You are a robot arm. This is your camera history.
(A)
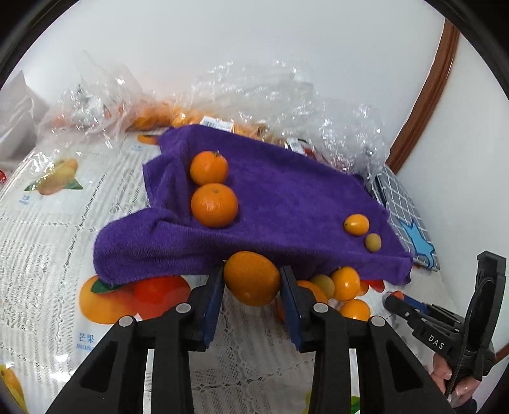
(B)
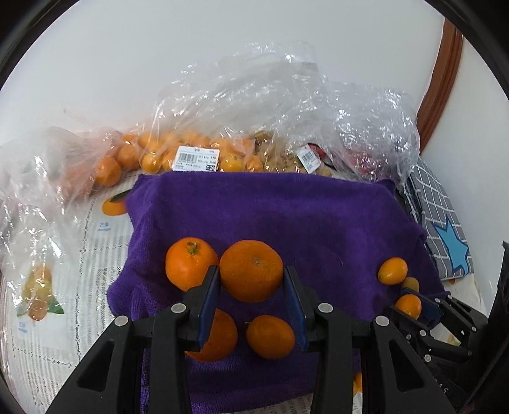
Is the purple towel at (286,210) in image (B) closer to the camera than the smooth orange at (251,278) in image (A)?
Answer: no
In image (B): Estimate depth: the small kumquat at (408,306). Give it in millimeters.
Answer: about 126 mm
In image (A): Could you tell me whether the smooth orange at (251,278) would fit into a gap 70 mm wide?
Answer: yes
